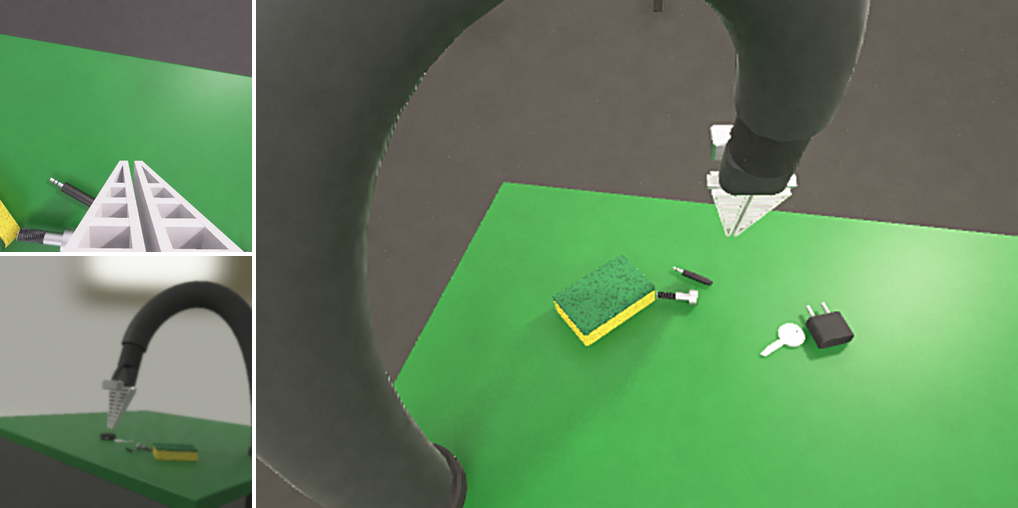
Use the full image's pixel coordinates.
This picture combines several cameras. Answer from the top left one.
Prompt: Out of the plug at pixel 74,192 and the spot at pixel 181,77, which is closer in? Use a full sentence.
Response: From the camera's viewpoint, the closer of the plug at pixel 74,192 and the spot at pixel 181,77 is the plug at pixel 74,192.

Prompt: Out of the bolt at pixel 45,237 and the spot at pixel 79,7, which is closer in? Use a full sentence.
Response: From the camera's viewpoint, the closer of the bolt at pixel 45,237 and the spot at pixel 79,7 is the bolt at pixel 45,237.

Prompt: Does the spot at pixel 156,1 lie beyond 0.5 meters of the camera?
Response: yes

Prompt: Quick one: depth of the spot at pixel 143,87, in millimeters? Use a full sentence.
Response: The spot at pixel 143,87 lies at roughly 164 millimeters from the camera.

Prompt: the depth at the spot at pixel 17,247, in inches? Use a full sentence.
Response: The z-distance from the camera to the spot at pixel 17,247 is 5.5 inches.

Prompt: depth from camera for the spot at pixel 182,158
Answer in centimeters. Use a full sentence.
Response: From the lens, the spot at pixel 182,158 is about 16.0 centimeters away.

